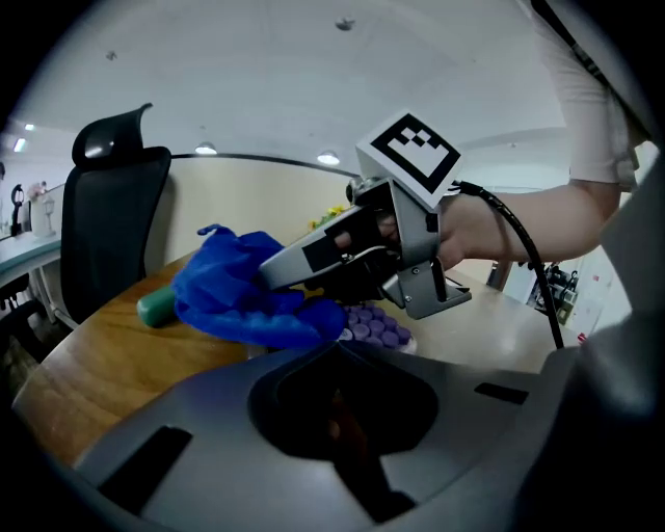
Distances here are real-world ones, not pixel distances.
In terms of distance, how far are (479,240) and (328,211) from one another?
1.203 feet

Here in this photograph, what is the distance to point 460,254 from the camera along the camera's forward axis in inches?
5.02

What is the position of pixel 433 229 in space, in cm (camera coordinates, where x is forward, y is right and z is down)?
(10.6, 7.4, -2.7)

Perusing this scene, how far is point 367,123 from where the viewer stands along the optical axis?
2.733 meters

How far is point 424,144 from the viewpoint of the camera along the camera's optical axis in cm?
10.2

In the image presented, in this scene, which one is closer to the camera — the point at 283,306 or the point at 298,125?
the point at 283,306

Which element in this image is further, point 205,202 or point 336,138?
point 336,138

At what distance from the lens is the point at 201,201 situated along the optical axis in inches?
14.08

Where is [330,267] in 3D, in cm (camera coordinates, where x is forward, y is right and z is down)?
(11.9, -0.4, 0.2)

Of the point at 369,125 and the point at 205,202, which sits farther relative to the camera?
the point at 369,125

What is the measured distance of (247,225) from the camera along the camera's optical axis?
418 millimetres

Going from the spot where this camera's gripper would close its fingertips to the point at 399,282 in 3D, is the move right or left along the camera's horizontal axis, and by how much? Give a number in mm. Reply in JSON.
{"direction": "right", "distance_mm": 46}

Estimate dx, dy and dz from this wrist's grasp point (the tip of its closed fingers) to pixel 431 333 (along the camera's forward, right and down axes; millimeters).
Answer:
(82, 128, 44)

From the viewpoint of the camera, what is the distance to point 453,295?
0.127 m

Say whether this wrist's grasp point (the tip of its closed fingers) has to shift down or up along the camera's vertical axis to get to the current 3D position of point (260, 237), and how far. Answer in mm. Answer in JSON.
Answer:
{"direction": "up", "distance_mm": 79}

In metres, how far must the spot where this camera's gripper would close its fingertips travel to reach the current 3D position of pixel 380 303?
0.162

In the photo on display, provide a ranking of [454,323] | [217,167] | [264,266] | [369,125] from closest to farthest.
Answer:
1. [264,266]
2. [454,323]
3. [217,167]
4. [369,125]

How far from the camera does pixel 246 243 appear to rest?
0.427ft

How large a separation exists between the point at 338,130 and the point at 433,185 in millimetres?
4344

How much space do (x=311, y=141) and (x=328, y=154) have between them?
88.7 centimetres

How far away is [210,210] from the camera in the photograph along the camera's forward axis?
37.4 centimetres

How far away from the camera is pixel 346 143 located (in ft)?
11.595

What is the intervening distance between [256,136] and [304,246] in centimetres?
523.1

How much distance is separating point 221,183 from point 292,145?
474.0cm

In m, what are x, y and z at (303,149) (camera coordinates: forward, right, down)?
(3.908, -0.917, -3.358)

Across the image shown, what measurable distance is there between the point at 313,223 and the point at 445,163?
1.290 ft

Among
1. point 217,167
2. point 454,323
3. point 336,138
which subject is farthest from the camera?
point 336,138
